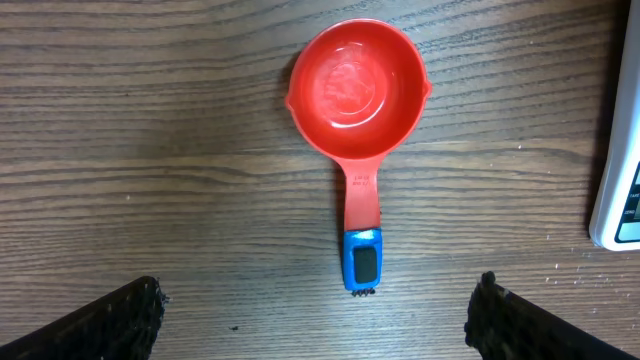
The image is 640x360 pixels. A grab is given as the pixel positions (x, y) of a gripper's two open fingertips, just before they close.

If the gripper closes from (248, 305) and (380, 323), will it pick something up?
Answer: No

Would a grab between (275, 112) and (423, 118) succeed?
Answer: Yes

